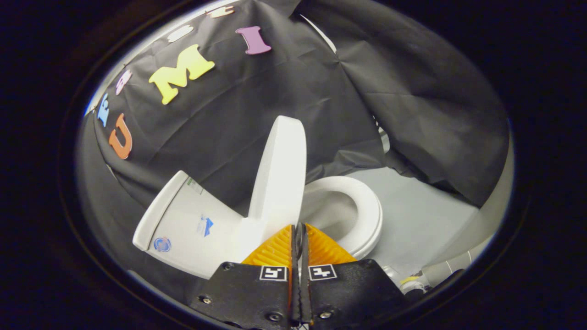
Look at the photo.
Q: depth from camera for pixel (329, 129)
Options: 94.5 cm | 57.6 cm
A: 94.5 cm
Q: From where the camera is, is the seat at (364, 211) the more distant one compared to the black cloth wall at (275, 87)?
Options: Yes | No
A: No
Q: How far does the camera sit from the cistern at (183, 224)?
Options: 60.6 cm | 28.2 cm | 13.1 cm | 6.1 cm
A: 28.2 cm
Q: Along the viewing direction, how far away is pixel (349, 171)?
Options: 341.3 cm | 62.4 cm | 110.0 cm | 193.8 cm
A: 110.0 cm
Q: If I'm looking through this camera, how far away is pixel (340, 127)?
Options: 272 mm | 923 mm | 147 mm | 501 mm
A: 923 mm
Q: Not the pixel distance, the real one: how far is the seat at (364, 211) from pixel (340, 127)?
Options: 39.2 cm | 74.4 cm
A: 74.4 cm
